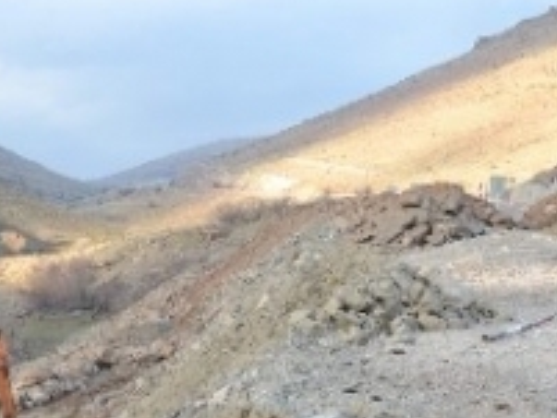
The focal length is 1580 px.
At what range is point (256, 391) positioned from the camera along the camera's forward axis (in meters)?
10.2

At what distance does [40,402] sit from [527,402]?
1668cm

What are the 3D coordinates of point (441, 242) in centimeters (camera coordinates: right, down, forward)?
(225, 46, 2178)

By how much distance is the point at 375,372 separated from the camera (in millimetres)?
11170

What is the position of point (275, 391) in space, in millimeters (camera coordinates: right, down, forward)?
(-19, 1172, 10109)

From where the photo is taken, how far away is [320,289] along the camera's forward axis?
17.5 meters

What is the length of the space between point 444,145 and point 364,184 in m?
4.85

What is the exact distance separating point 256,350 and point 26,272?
40.6 m

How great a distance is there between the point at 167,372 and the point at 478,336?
271 inches

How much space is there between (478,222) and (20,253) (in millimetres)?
49382

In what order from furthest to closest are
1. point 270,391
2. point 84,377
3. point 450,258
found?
point 84,377 > point 450,258 > point 270,391

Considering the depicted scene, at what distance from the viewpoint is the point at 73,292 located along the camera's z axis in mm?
44401

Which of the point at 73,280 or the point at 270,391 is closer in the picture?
the point at 270,391

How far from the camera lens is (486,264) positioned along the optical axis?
18.6m

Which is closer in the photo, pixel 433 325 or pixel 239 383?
pixel 239 383

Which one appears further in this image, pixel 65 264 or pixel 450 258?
pixel 65 264

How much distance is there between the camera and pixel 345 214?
2678 cm

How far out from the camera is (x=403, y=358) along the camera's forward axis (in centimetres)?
1193

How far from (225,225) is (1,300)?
27.7ft

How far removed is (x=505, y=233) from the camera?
23.0 metres

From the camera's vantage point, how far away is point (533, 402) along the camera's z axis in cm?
1003

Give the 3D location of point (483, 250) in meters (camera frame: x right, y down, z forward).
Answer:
(2.60, 0.53, 20.15)

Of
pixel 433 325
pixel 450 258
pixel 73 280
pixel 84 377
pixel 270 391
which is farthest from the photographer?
pixel 73 280
